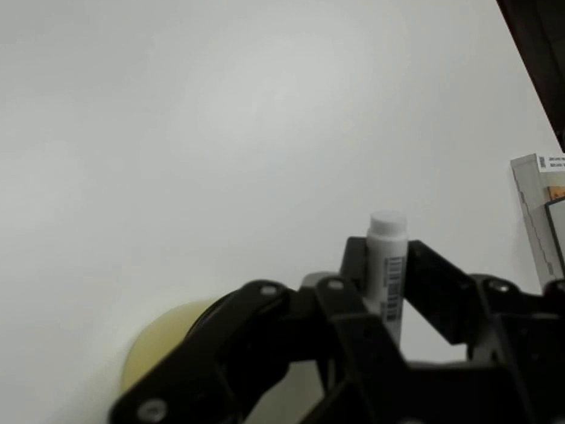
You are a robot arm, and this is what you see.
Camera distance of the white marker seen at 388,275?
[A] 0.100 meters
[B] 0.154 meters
B
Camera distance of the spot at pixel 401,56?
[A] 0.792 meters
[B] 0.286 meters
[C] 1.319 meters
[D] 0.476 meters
D
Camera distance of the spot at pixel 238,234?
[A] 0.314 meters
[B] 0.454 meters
A
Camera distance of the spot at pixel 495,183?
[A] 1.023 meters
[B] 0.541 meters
B
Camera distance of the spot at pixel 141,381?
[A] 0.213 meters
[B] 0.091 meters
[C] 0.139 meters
B
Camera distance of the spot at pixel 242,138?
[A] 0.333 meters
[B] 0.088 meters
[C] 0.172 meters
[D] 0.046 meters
A
